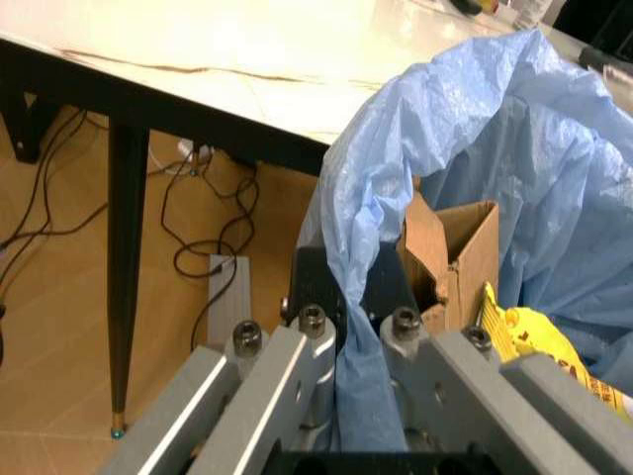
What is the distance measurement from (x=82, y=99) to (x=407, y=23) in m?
0.493

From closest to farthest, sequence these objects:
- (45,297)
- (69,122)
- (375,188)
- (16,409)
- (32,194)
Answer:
(375,188) → (16,409) → (45,297) → (32,194) → (69,122)

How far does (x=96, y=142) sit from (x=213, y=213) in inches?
19.40

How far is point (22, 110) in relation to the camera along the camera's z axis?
0.979 m

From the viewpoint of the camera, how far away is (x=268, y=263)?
1183mm

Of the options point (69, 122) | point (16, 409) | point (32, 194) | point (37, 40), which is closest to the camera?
point (37, 40)

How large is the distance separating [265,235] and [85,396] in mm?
666

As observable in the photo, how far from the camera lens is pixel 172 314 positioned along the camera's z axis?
978 mm

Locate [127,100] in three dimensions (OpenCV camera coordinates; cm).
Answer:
(-17.6, -9.9, 29.9)

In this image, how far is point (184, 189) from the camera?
1237mm

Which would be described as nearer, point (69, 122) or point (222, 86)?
point (222, 86)

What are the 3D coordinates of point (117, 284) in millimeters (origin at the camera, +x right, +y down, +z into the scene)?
(-323, 53, 521)

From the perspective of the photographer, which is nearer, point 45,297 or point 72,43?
point 72,43

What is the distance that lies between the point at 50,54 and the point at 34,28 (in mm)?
25

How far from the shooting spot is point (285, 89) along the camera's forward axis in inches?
13.78

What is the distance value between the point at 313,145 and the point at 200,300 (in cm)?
81.6

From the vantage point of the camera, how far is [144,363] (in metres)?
0.884

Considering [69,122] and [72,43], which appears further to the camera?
[69,122]

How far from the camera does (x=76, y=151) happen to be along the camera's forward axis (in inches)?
46.04

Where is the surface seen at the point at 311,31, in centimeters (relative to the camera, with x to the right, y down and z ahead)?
(-0.5, -21.1, 42.8)

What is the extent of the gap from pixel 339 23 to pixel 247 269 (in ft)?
2.466

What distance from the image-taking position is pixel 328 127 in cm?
34.0

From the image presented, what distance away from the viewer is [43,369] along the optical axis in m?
0.806
